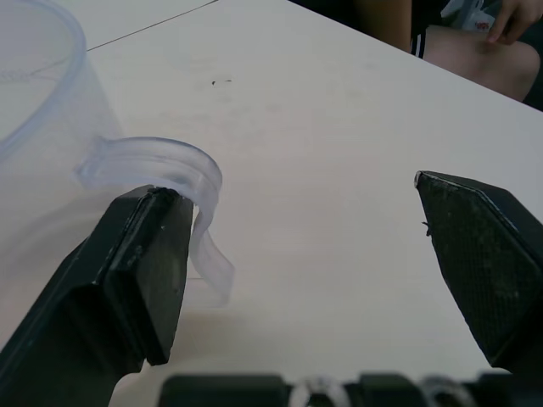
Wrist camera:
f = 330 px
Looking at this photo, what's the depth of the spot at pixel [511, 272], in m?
About 0.061 m
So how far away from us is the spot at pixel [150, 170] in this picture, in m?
About 0.085 m
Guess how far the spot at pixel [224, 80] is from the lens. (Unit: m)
About 0.263 m
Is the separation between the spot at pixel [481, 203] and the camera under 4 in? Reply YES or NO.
YES
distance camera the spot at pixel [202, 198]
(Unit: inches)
About 3.5 in
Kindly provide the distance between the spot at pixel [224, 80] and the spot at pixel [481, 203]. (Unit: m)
About 0.231 m
